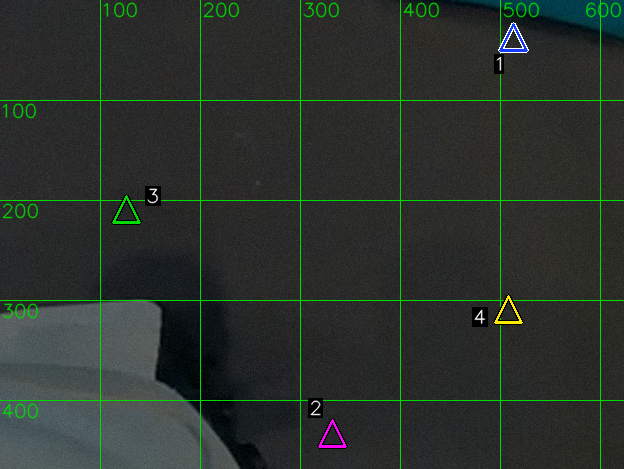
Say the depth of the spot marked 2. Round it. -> around 0.26 meters
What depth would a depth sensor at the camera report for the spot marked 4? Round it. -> around 0.30 meters
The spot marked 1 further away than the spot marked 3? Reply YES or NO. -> YES
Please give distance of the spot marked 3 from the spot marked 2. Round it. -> around 0.17 meters
